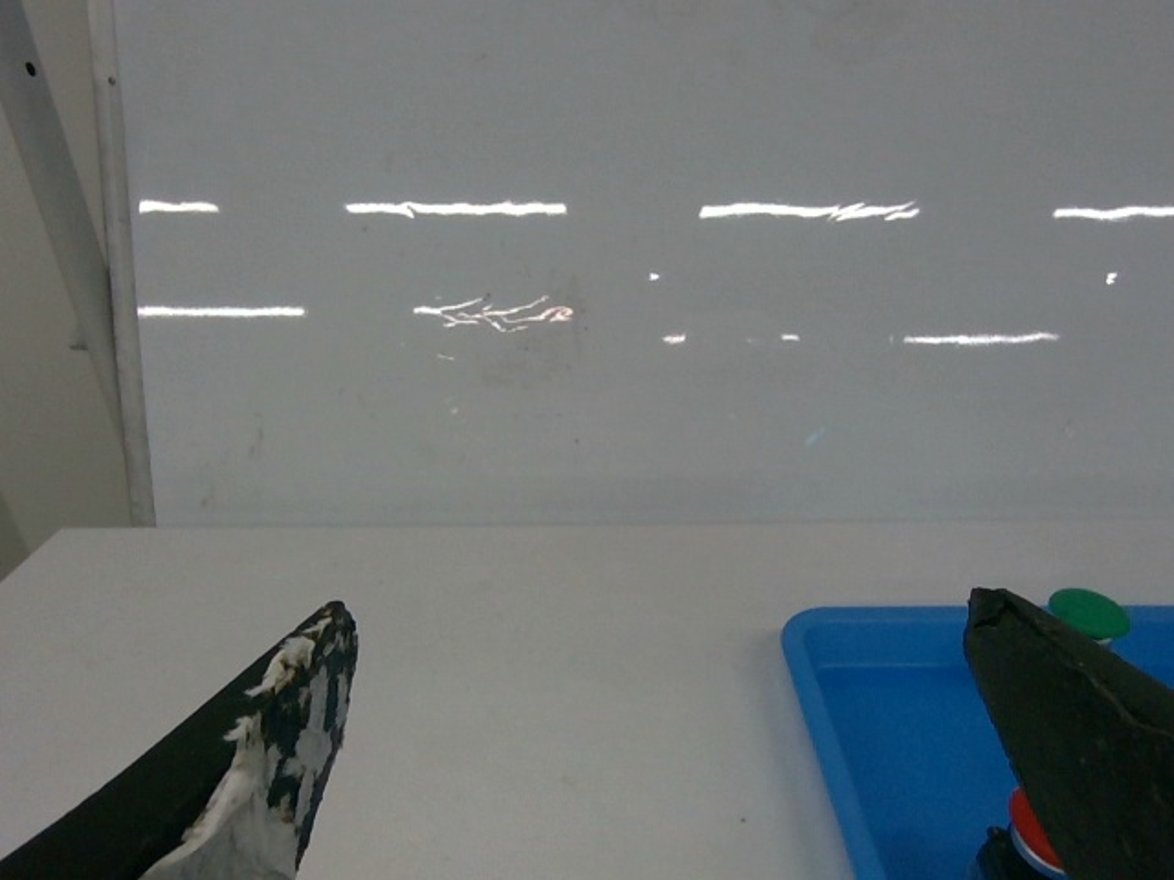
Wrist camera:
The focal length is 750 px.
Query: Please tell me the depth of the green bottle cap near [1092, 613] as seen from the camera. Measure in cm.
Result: 40.0cm
